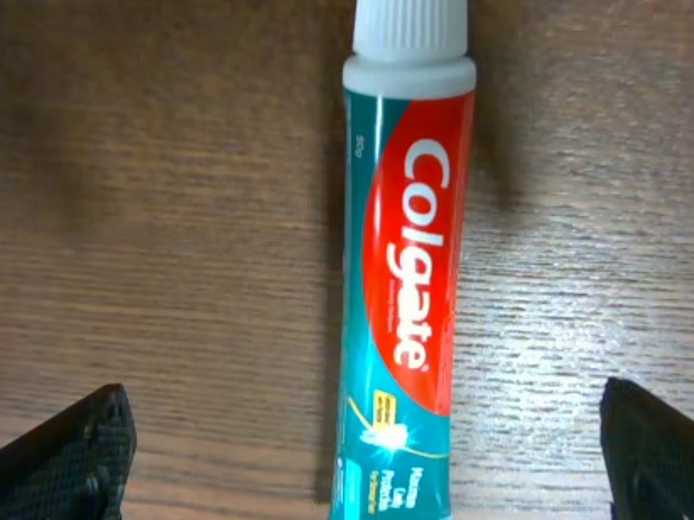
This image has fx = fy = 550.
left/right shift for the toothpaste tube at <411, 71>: right: 0.4 inches
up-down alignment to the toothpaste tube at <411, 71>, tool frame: up: 2.2 inches
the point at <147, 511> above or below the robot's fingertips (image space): below
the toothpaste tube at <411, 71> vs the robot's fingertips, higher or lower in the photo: higher
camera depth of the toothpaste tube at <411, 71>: 3.3 inches
